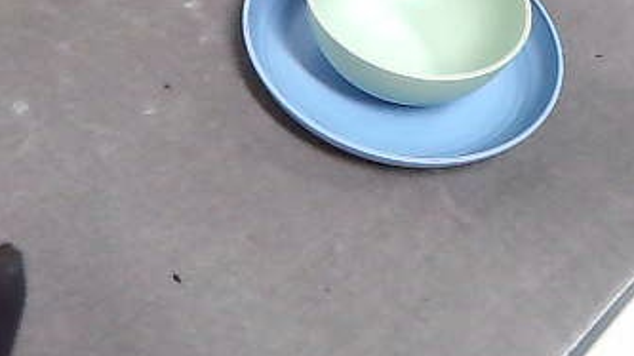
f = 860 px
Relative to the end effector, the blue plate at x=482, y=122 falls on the right.
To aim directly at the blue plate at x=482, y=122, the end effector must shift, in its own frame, down.
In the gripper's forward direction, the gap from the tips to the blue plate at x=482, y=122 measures 36.5 centimetres.
